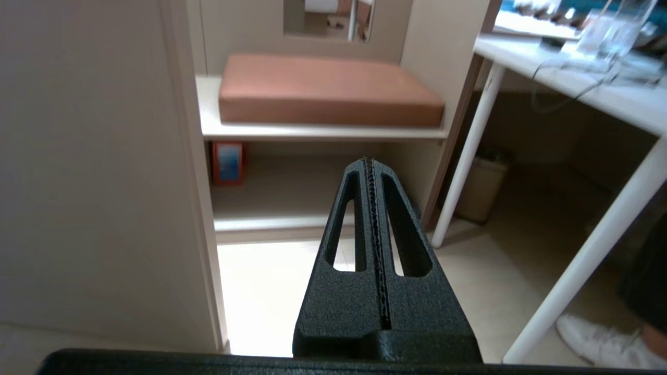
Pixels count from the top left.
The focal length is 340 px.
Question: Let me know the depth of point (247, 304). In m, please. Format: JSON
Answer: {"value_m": 0.972}

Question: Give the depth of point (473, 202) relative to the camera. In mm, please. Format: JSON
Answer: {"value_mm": 1344}

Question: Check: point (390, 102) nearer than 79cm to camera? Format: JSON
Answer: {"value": false}

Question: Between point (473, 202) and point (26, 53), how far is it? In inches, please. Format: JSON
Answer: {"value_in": 52.8}

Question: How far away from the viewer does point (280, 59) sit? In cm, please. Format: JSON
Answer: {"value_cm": 123.4}

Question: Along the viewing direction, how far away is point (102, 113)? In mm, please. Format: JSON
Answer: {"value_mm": 499}

